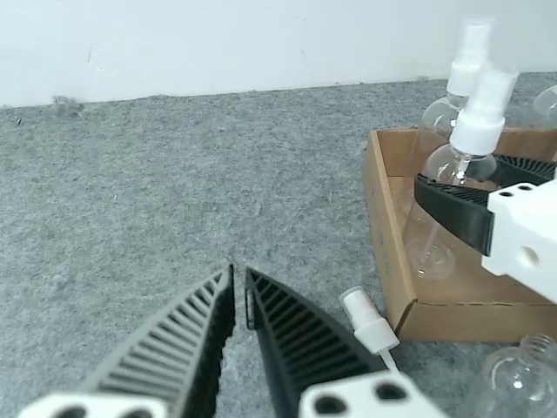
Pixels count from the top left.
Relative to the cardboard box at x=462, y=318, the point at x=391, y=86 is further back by 24.3 centimeters.
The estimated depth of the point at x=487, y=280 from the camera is 29.9 centimeters.
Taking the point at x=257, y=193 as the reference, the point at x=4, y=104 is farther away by 11.9 centimeters.
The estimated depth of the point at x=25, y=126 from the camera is 45.4 centimeters.
